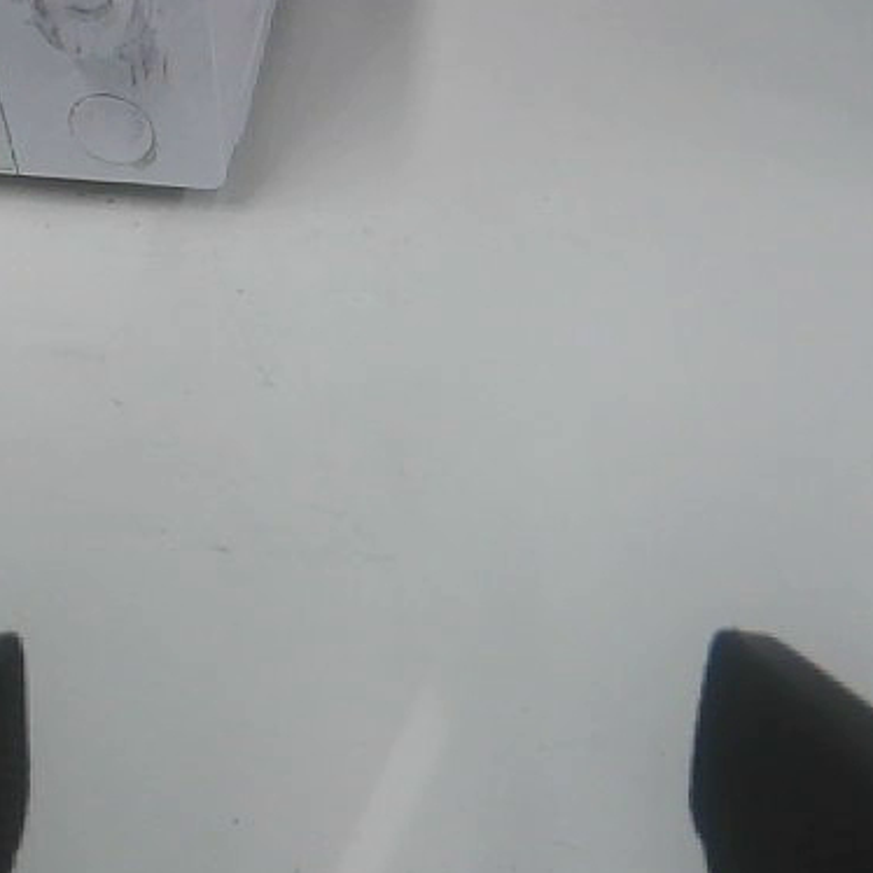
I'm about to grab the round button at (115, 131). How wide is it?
About 0.036 m
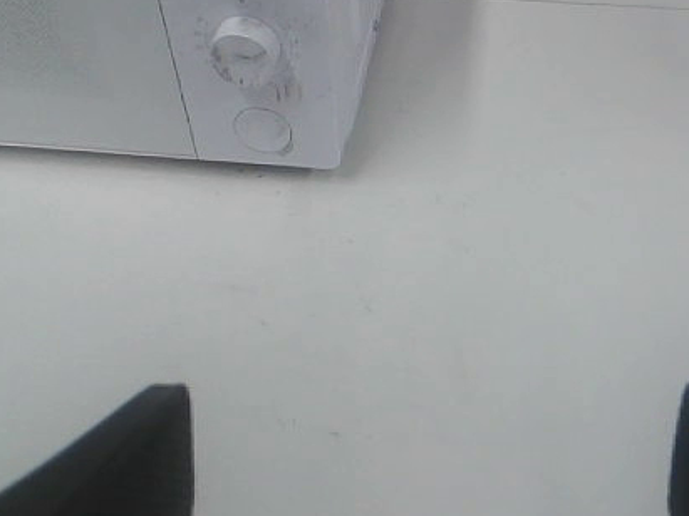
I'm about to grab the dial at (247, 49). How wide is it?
About 0.037 m
